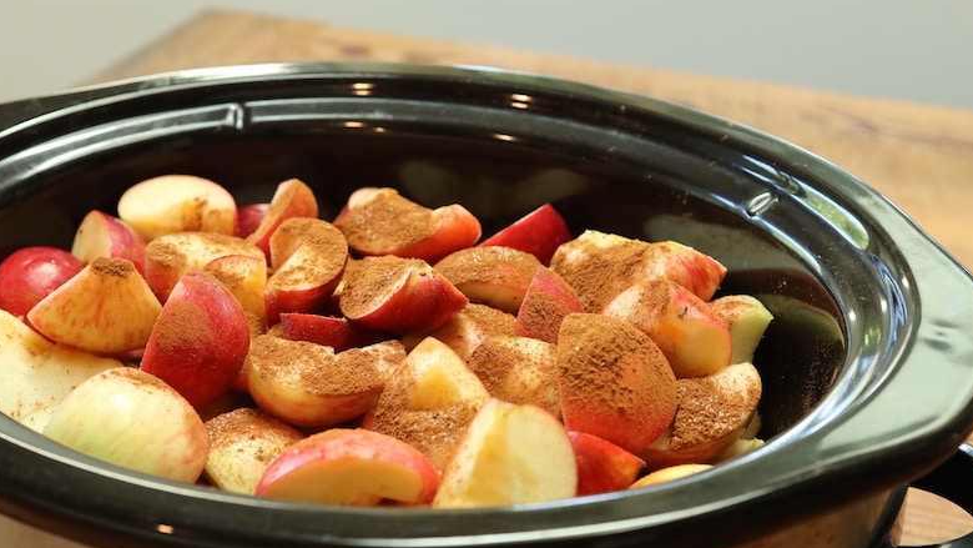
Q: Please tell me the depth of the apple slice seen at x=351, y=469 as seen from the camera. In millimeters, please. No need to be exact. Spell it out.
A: six hundred fifty-six millimetres
